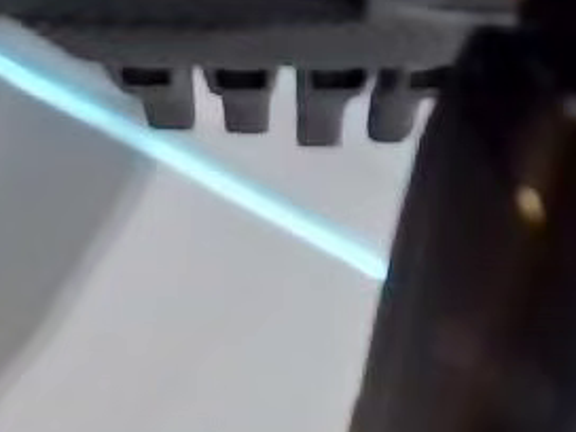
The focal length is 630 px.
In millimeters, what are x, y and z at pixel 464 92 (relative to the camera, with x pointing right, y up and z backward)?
(14, 10, -53)

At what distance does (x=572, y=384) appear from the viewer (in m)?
0.047

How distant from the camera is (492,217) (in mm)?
50

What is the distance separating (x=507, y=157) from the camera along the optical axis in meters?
0.049

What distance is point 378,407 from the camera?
62mm

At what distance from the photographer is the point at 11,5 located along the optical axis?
0.056 meters

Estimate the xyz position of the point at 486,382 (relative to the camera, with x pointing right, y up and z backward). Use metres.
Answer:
(0.016, -0.013, -0.050)

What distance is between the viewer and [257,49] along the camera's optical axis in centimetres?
6.4

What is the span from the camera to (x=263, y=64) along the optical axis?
2.80 inches

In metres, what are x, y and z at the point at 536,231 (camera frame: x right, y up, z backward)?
(0.018, -0.001, -0.047)

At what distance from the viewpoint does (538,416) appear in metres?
0.049

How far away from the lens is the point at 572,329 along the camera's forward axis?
0.047 metres
